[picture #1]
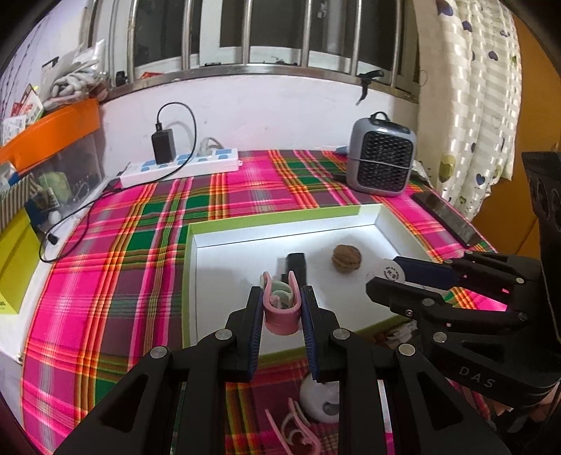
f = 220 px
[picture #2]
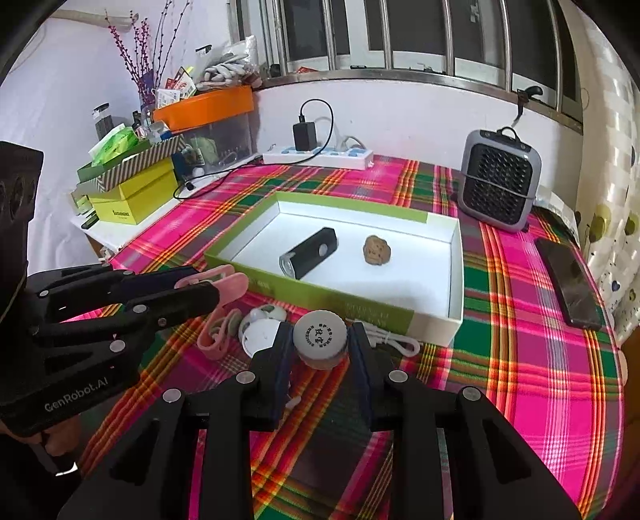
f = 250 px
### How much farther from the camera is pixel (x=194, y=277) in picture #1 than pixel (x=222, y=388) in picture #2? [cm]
12.4 cm

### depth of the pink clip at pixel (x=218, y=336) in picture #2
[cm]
18.2 cm

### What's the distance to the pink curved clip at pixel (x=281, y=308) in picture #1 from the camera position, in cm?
11.6 cm

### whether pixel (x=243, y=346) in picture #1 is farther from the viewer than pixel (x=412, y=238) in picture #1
no

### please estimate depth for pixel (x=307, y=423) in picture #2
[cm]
14.3 cm

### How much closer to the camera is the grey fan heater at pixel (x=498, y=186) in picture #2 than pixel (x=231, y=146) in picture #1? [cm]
23.6 cm

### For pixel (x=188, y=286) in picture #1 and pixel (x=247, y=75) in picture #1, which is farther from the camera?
pixel (x=247, y=75) in picture #1

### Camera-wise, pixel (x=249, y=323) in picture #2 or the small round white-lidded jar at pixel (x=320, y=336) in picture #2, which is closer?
the small round white-lidded jar at pixel (x=320, y=336) in picture #2

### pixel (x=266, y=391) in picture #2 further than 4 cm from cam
yes

